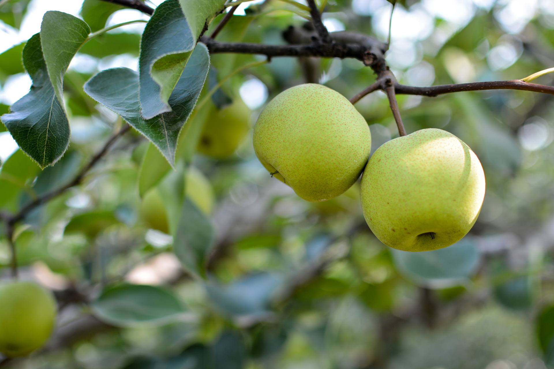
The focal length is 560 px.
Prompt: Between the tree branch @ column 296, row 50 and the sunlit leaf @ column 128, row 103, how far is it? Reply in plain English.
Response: The actual distance between the sunlit leaf @ column 128, row 103 and the tree branch @ column 296, row 50 is close to 10.8 cm.

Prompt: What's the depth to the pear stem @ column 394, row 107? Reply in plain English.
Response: Relative to the camera, the pear stem @ column 394, row 107 sits at a depth of 30.8 cm.

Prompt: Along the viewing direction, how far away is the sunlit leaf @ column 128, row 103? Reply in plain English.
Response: The range from the camera to the sunlit leaf @ column 128, row 103 is 28.4 cm.

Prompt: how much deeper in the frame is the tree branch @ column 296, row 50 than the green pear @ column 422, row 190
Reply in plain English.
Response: The tree branch @ column 296, row 50 sits deeper in the scene than the green pear @ column 422, row 190, by 6.0 cm.

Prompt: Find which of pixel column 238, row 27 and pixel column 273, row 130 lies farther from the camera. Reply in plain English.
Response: Of the two, pixel column 238, row 27 and pixel column 273, row 130, the farther is pixel column 238, row 27.

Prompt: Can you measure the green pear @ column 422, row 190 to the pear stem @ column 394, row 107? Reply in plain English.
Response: The real-world distance between the green pear @ column 422, row 190 and the pear stem @ column 394, row 107 is approximately 5.7 cm.

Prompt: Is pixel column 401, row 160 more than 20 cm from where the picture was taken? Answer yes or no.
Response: yes

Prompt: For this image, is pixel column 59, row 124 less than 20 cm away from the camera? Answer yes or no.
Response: no

